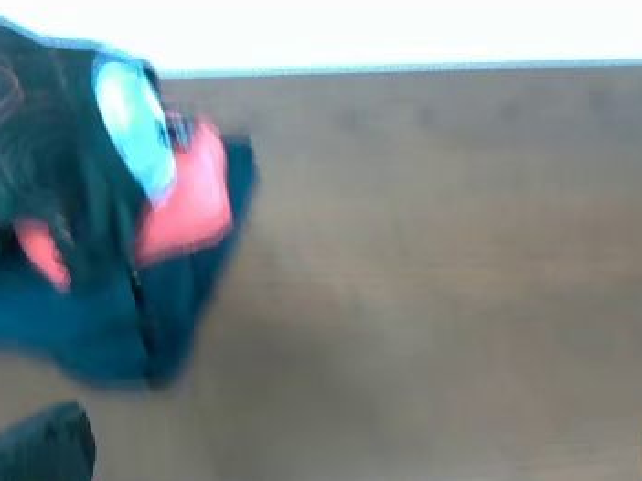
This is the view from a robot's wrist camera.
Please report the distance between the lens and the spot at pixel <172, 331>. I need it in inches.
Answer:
The spot at pixel <172, 331> sits about 19.2 inches away.
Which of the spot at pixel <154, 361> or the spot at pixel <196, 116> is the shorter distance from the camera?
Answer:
The spot at pixel <154, 361> is closer.
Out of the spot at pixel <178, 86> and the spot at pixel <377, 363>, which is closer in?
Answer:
The spot at pixel <377, 363> is in front.
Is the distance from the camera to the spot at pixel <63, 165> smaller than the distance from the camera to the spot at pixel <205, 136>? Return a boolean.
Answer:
true
